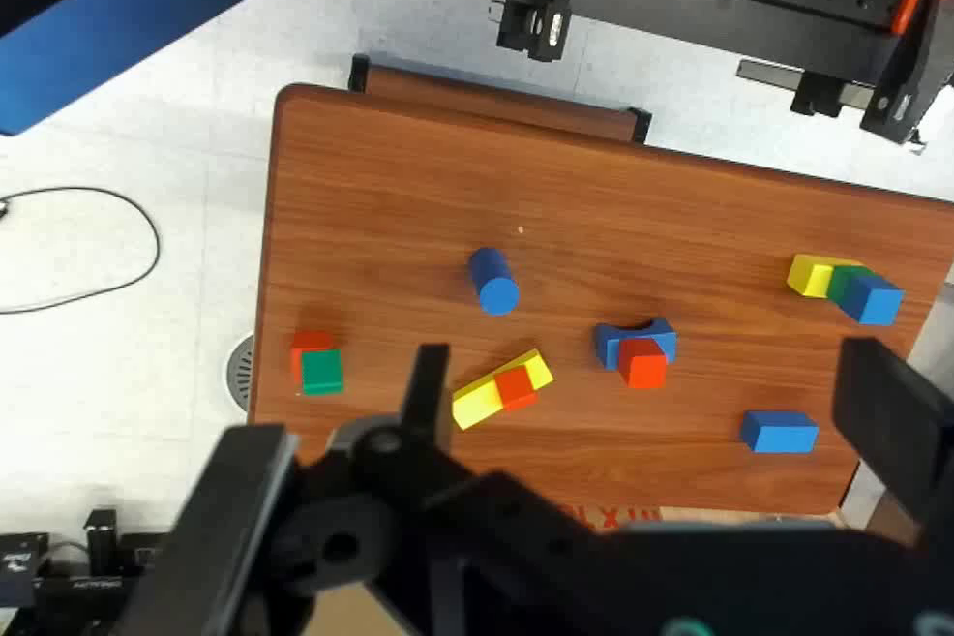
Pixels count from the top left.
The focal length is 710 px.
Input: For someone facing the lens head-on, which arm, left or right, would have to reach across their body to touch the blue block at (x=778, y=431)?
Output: Right.
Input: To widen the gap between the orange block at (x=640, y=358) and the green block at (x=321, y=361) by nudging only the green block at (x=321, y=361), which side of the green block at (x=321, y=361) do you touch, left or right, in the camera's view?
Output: Right.
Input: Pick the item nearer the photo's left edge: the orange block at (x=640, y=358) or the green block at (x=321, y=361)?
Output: The green block.
